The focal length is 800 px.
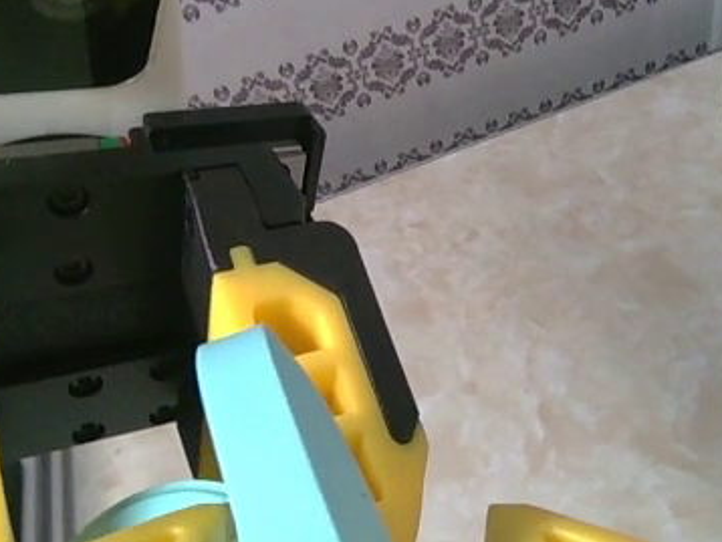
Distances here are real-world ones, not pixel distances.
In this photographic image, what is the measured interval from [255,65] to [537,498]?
1.386 feet

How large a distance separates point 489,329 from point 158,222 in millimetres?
442

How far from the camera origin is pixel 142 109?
0.483 feet

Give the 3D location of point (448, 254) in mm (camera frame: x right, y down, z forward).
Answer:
(69, -13, 624)

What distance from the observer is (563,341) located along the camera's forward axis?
542mm

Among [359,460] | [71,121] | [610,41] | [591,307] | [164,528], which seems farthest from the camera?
[610,41]

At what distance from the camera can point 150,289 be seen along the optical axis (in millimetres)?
152

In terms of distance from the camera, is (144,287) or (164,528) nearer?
(164,528)

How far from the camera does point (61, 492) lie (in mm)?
539

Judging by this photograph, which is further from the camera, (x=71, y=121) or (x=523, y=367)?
(x=523, y=367)

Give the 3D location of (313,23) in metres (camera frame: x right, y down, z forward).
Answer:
(-0.040, -0.211, 0.669)

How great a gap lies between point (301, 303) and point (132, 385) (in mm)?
52

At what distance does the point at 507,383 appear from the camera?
0.528 metres

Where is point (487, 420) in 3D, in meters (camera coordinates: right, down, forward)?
(0.081, 0.095, 0.511)

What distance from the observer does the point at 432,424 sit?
518mm

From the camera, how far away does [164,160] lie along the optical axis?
13.8cm

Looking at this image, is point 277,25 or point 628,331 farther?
point 277,25

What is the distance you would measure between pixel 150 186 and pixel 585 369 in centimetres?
43.4

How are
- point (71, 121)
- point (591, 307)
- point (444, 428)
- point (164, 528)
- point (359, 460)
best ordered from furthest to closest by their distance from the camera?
point (591, 307) > point (444, 428) > point (71, 121) > point (359, 460) > point (164, 528)

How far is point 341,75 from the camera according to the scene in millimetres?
709

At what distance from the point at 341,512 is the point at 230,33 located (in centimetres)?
63.0

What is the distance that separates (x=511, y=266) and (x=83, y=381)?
473 mm

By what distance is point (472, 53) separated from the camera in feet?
2.409
